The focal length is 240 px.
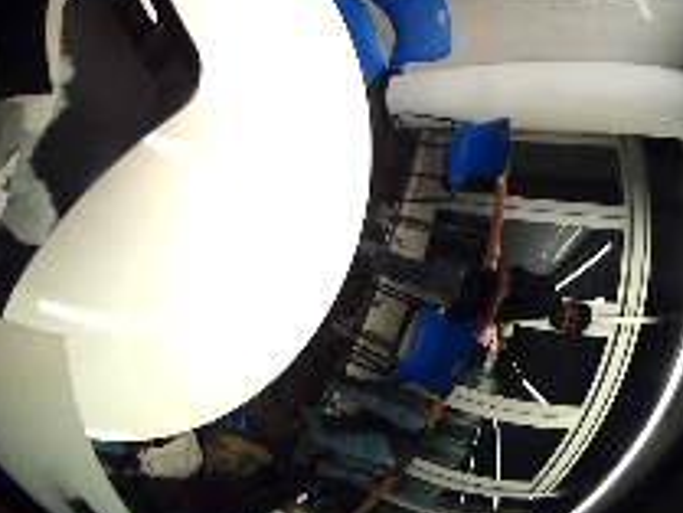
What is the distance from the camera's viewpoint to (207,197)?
343 mm

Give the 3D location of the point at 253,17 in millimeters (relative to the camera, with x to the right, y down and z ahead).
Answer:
(-150, -381, 261)

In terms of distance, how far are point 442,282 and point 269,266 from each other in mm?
1241

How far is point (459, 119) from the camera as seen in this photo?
167.2 cm

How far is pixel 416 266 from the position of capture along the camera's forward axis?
63.08 inches

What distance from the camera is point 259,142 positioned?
37.6cm

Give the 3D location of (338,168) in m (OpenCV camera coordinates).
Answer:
(-0.006, -0.203, 0.555)

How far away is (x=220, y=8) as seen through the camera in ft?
0.71

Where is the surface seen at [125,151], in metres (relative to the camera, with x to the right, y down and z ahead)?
(-0.187, -0.072, 0.152)

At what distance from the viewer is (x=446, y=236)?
2632 millimetres

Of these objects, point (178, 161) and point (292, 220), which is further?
point (292, 220)

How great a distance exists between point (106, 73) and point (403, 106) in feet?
7.00

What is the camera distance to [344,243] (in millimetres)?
666

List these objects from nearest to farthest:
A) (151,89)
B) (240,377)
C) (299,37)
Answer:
(151,89) < (299,37) < (240,377)

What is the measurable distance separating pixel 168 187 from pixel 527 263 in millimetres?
2991

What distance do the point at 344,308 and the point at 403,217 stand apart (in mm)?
1065

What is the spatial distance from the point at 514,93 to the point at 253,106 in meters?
1.92

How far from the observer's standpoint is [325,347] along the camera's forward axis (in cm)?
220.9

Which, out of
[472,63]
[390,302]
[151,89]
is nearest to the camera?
[151,89]

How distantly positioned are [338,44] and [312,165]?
302 mm

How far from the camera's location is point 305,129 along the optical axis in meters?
0.44

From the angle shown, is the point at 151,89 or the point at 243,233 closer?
the point at 151,89
